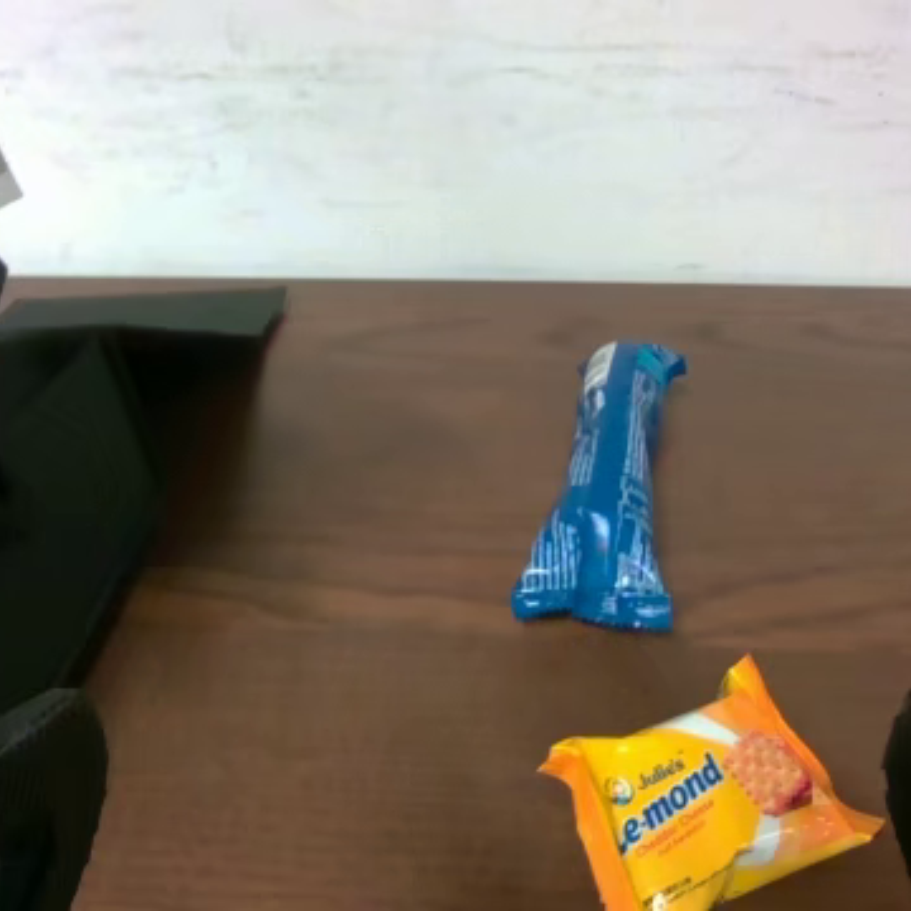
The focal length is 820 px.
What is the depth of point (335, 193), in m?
0.592
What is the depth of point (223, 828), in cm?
24.8
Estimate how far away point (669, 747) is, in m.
0.244
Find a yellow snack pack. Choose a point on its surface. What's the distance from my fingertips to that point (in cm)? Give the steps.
Where the fingertips would meet: pixel (481, 753), depth ~ 9.5 cm
Yellow snack pack: pixel (712, 811), depth ~ 23.1 cm
Forward = object depth - fingertip depth = 23.1 - 9.5 = 13.6 cm
Right of the fingertips ~ 6.5 cm
Down from the fingertips ~ 6.7 cm
Total distance = sqrt(forward**2 + right**2 + down**2) = sqrt(13.6**2 + 6.5**2 + 6.7**2) = 16.5 cm
